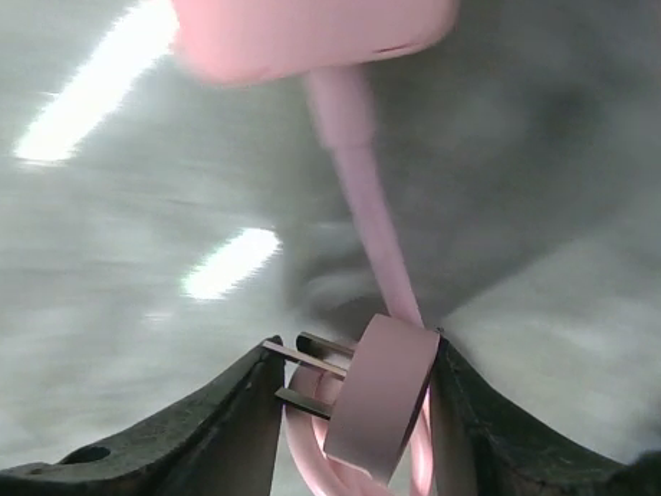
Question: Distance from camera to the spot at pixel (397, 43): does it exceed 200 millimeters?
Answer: nope

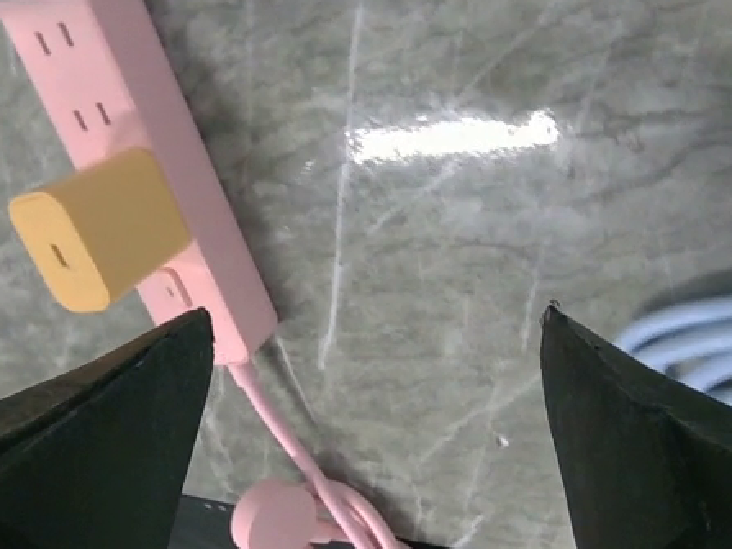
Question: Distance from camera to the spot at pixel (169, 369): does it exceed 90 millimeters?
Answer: yep

